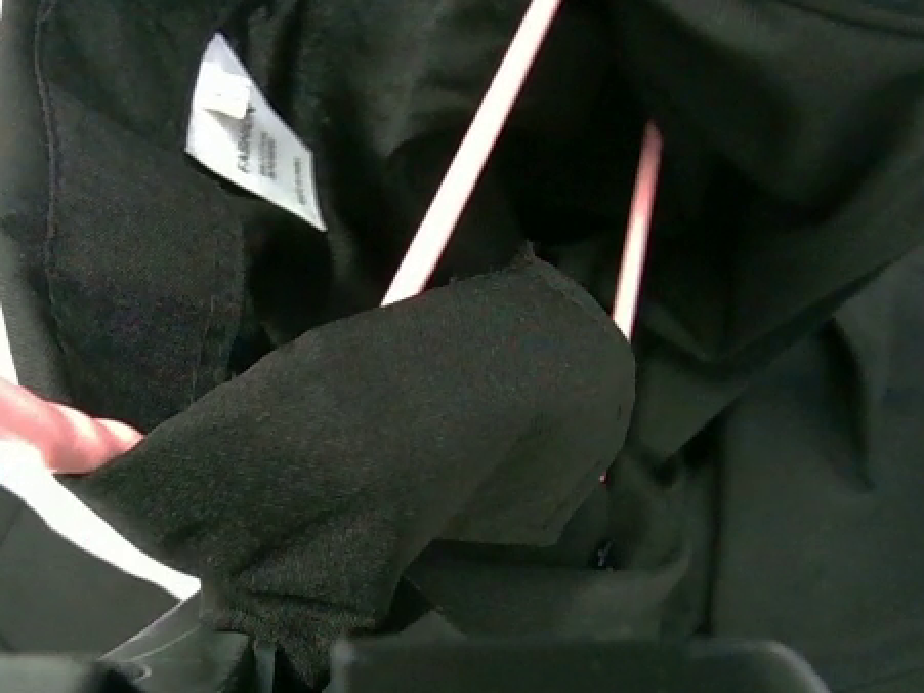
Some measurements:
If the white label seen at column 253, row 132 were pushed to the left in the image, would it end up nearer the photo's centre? no
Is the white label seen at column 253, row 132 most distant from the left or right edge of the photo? right
